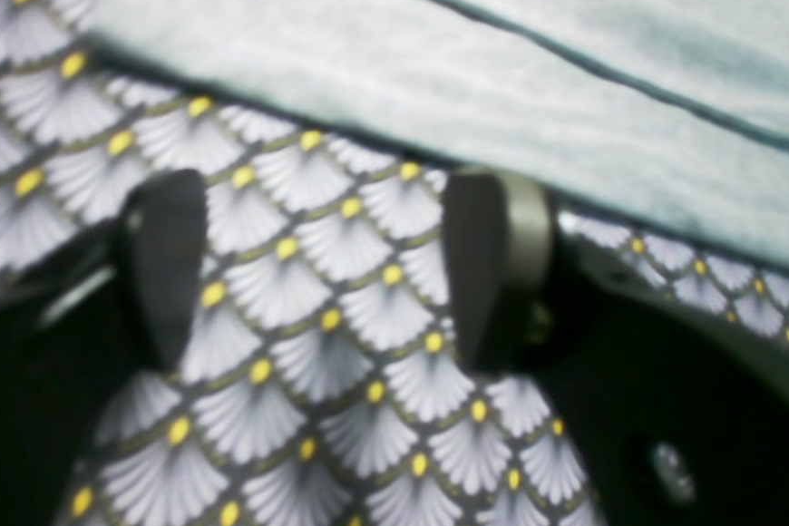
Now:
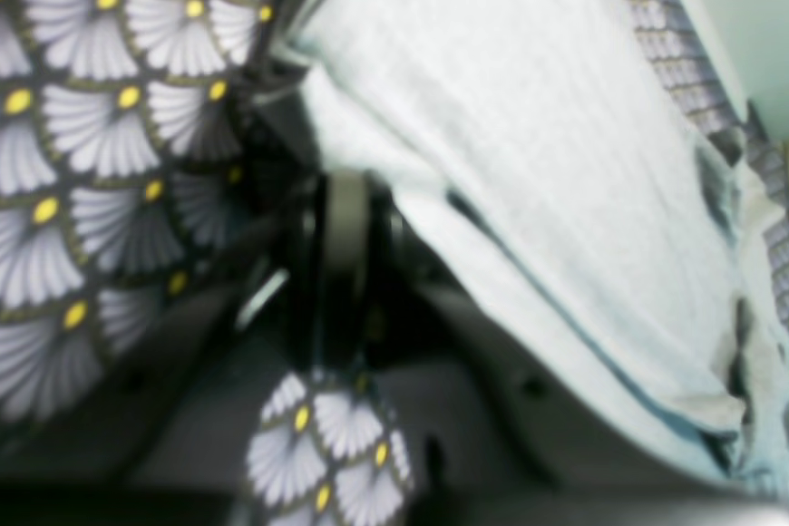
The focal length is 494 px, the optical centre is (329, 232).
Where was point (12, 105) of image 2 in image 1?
out of view
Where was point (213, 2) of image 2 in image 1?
out of view
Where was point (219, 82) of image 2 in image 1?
[64, 54]
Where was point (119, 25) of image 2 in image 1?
out of view
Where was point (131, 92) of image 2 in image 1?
out of view
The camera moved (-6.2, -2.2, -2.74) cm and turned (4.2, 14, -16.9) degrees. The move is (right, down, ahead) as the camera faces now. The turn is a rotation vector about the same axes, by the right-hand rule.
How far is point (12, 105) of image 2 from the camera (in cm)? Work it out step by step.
In image 1: out of view, so can't triangulate
Depth ~ 12.4 cm
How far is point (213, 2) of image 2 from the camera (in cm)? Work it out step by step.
In image 1: out of view, so can't triangulate
Depth ~ 16.4 cm
